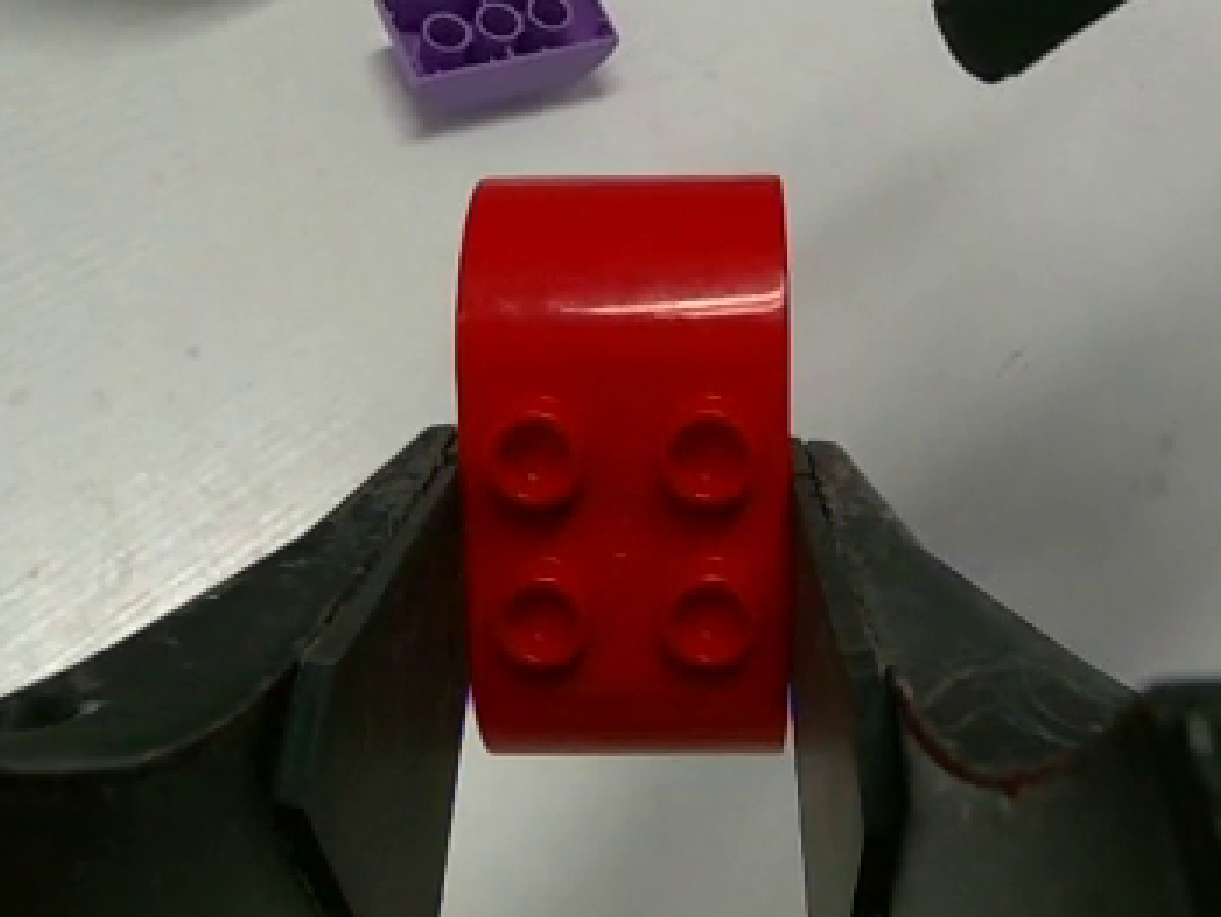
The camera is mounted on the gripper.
| farther item, the red lego at (620, 320) vs the purple lego at (512, 36) | purple lego |
| 3D dist the red lego at (620, 320) to the purple lego at (512, 36) (m) | 0.28 |
| max dimension of the red lego at (620, 320) (m) | 0.06 |
| the red lego at (620, 320) breadth (m) | 0.03 |
